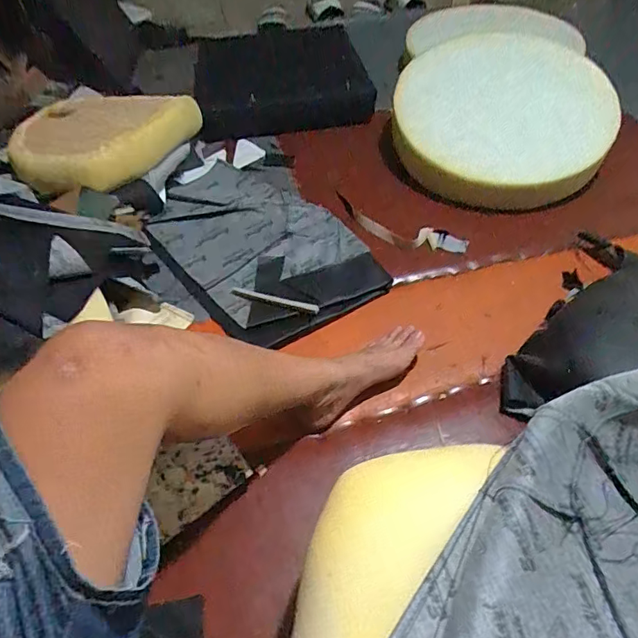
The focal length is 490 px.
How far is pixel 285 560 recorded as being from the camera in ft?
2.16

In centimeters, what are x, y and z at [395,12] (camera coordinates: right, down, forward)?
(25.3, -101.9, 162.3)

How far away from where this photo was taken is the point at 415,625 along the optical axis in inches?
15.97

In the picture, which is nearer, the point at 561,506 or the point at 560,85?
the point at 561,506

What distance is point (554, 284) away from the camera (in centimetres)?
88.3

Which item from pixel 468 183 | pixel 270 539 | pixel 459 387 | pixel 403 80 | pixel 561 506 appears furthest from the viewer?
pixel 403 80

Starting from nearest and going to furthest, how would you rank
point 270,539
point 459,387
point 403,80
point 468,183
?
point 270,539, point 459,387, point 468,183, point 403,80

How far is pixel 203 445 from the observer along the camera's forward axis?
66.5cm

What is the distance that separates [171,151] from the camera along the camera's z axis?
3.397ft

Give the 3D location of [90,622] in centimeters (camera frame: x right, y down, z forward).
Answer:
(-16.6, 22.1, 35.9)

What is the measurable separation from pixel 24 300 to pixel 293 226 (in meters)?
0.50

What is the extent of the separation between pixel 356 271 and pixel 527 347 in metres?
0.35

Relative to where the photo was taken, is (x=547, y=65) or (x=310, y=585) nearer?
(x=310, y=585)

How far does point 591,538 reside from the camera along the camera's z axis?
1.449 ft

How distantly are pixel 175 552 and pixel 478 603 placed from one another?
40.9cm

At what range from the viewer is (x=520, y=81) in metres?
1.08

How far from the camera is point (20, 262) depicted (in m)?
0.80

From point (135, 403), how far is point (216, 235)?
68.2 cm

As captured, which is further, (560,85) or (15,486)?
(560,85)

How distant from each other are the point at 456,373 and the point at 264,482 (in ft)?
1.15

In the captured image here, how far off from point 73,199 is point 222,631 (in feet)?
2.62

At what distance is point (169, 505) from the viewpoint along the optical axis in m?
0.64

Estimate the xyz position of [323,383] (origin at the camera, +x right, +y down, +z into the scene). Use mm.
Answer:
(7, 93, 705)
